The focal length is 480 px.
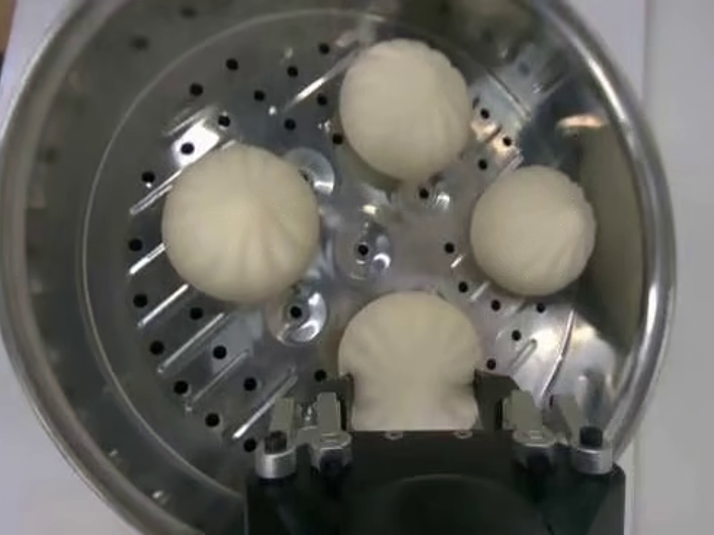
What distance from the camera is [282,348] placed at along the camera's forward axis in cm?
26.0

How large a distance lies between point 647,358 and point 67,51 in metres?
0.285

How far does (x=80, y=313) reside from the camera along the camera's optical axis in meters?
0.231

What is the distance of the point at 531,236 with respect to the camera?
0.252 meters

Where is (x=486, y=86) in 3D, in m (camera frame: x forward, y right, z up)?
(0.293, 0.081, 0.112)

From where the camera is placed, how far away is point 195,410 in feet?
0.806

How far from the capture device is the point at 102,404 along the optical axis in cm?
21.3

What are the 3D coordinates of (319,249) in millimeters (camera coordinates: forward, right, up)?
(271, -20, 10)

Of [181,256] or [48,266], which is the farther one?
[181,256]

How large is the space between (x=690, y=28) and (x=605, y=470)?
531mm

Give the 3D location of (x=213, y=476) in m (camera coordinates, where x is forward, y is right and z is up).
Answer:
(0.237, -0.070, -0.102)

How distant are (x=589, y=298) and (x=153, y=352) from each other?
0.793ft

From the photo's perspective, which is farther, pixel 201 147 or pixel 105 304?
pixel 201 147

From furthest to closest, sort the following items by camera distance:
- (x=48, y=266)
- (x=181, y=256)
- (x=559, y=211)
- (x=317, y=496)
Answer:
(x=559, y=211) > (x=181, y=256) > (x=48, y=266) > (x=317, y=496)

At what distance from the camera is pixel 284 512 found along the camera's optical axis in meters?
0.130

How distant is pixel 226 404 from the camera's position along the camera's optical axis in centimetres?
25.0

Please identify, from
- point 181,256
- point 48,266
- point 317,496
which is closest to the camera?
point 317,496

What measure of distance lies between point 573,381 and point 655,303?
0.065 m

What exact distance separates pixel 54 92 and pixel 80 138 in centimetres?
3.4

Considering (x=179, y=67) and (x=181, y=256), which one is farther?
(x=179, y=67)

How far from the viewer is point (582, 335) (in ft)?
0.892

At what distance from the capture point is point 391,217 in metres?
0.281

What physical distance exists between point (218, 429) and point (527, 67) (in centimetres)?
25.9
